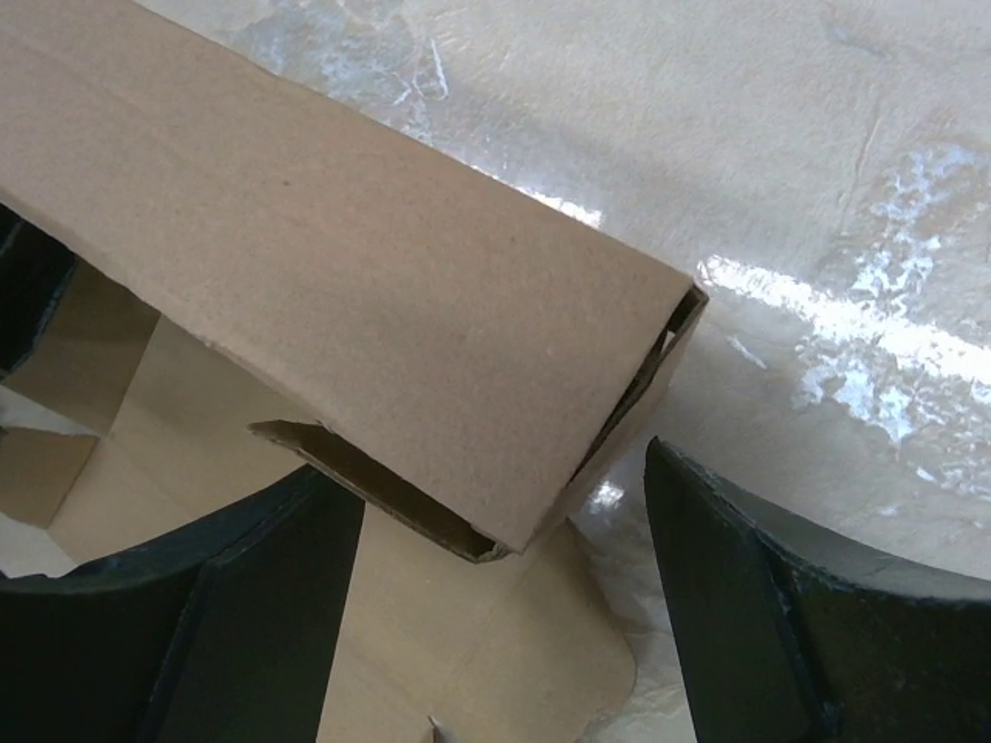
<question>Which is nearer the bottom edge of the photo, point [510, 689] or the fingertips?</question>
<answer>point [510, 689]</answer>
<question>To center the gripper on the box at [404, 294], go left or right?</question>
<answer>left</answer>
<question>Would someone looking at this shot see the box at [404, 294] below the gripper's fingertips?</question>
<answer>no</answer>
